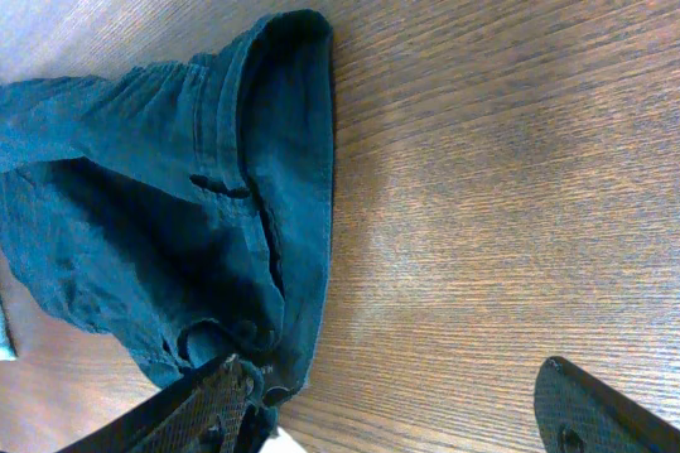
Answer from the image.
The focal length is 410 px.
clothes visible: Yep
